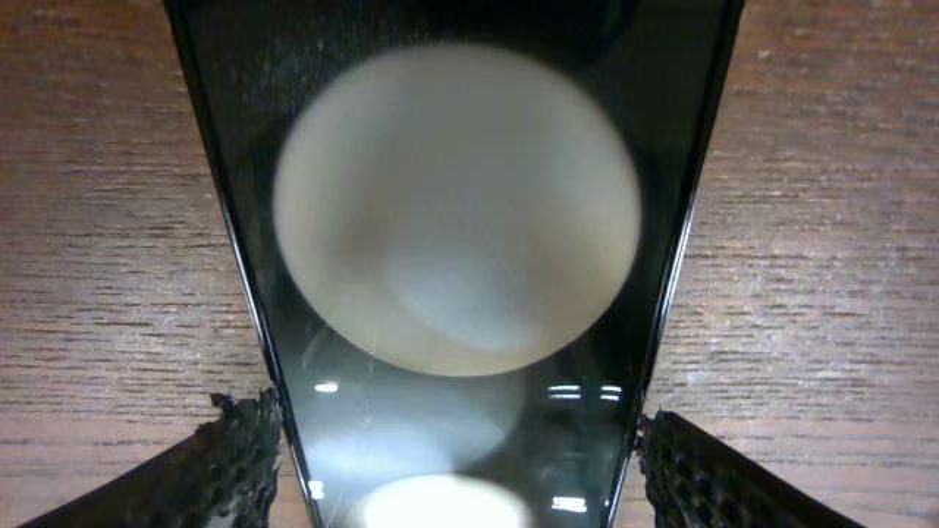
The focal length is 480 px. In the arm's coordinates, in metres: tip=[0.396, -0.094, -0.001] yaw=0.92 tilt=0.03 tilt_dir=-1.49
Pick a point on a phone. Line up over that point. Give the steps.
Phone: at (523, 431)
Spot straight below the gripper: (465, 425)
Gap right in the image ≈ 0.011 m
Gap up in the image ≈ -0.002 m
Image right, in the arm's axes = (cos(yaw), sin(yaw)) = (cos(0.92), sin(0.92)) = (0.606, 0.796)
Image up, in the arm's axes = (-sin(yaw), cos(yaw)) = (-0.796, 0.606)
Move = gap right × image right + gap up × image up = 0.011 × (0.606, 0.796) + (-0.002) × (-0.796, 0.606) = (0.008, 0.008) m
New position = tip + move = (0.396, -0.094) + (0.008, 0.008) = (0.404, -0.086) m
Distance to move = √(0.008² + 0.008²) = 0.011 m
Lined up already (within 0.02 m)? 0.011 < 0.02, so yes
